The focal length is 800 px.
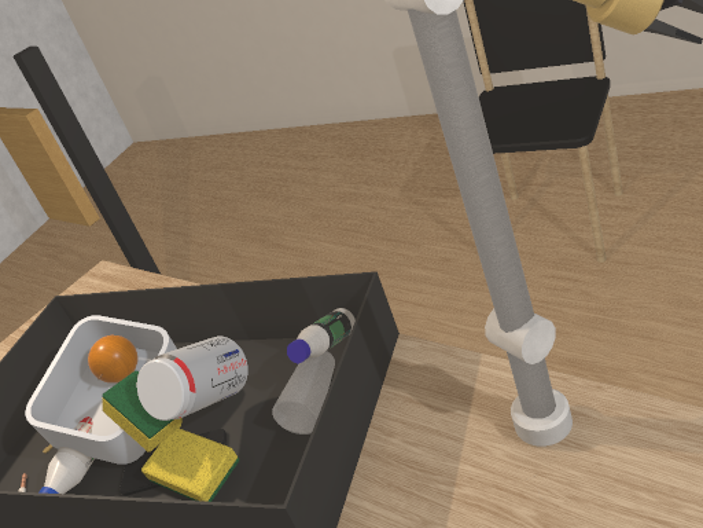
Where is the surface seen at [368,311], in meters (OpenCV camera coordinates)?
(0.024, 0.065, 1.108)

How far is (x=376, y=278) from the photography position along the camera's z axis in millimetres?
1146

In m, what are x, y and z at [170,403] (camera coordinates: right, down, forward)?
(-0.228, 0.176, 1.016)

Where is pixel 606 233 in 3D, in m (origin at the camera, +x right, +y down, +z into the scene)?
(0.858, -0.104, 2.701)

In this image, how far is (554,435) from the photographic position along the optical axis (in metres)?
0.952

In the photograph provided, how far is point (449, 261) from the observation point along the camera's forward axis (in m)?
2.840

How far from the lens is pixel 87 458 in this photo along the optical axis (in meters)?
1.156

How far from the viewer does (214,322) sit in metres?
1.307

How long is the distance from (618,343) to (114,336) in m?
1.560

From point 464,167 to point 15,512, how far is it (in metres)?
0.728

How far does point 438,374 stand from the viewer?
1.118 meters

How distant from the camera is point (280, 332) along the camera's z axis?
1278mm

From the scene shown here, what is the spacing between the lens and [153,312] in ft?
4.377

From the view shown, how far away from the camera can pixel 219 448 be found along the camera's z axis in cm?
107.1

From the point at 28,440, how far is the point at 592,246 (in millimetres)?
1942
